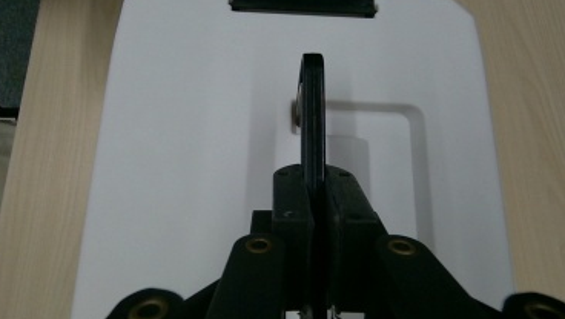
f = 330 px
I want to know how far the white lid at (175, 137) is from the camera. [centimetres] Answer in a sentence.
The camera is 14.5 cm from the white lid at (175, 137).
Estimate the true distance between the thin handle at (310, 98) and the white lid at (175, 137). [centimetres] Answer in a sentence.
I get 6.8 cm.
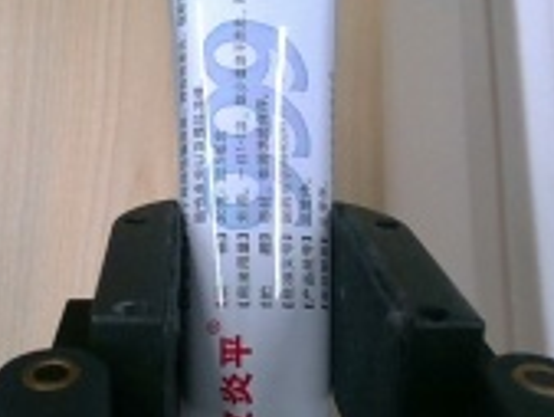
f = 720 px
I want to know how far the spot at (77, 208) is from the camera. [centimetres] Answer in a sentence.
The camera is 25.4 cm from the spot at (77, 208).
Estimate the true distance between the white ointment tube at (250, 142) and the spot at (476, 385). [centimetres] Answer in a sentence.
I get 3.9 cm.
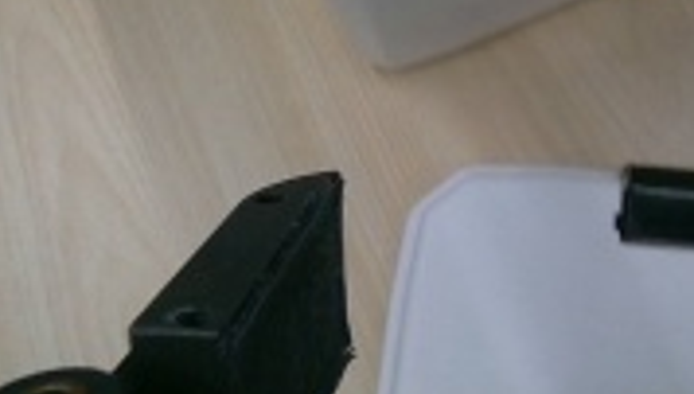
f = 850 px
I want to know how far the spot at (68, 380) is from the camera. [centimetres] Answer in a sentence.
The camera is 7.3 cm from the spot at (68, 380).
Estimate the true distance between the spot at (551, 118) and the spot at (458, 107). [centimetres] Answer in a sentence.
I get 2.8 cm.
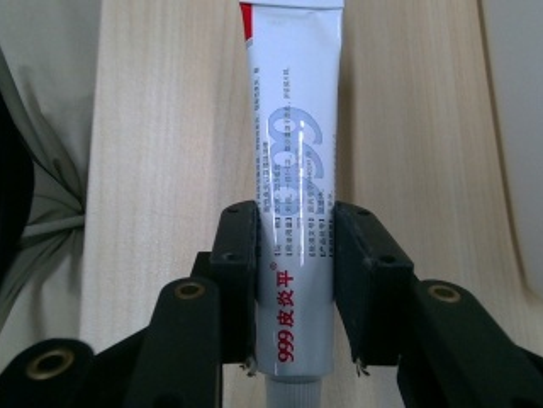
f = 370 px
I want to know how far the spot at (336, 364) is from the camera. [centimetres] Answer in a sentence.
The camera is 12.6 cm from the spot at (336, 364).
Estimate the true distance between the tube at (297, 211) and the spot at (235, 267). [centimetres] Answer in a sentence.
I get 2.4 cm.
